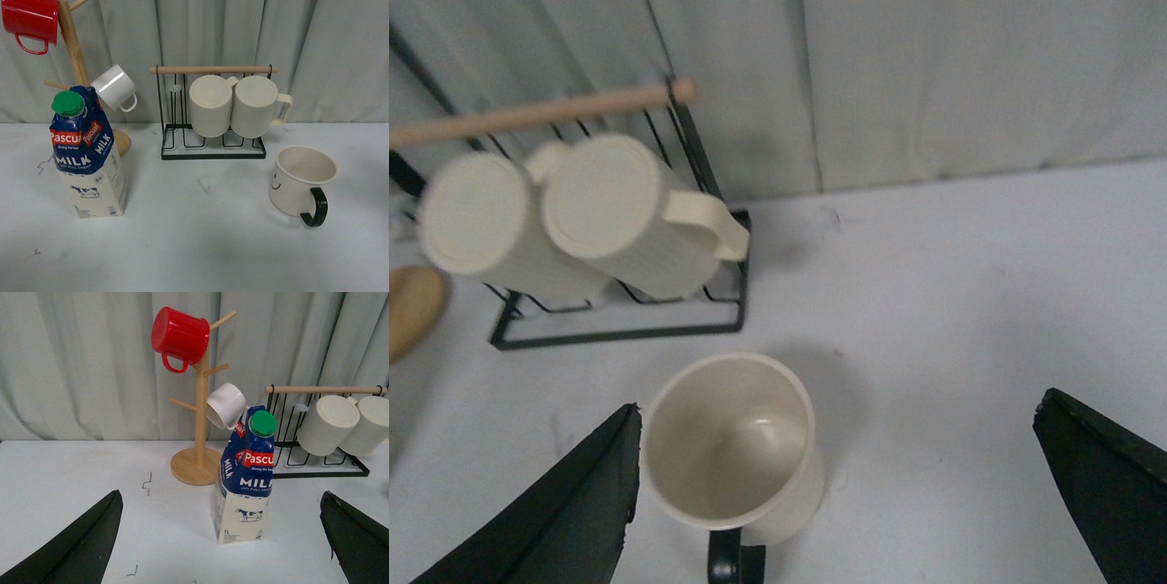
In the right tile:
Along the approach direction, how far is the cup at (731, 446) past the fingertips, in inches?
About 6.3 inches.
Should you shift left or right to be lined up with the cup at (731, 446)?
Going by the photo, left.
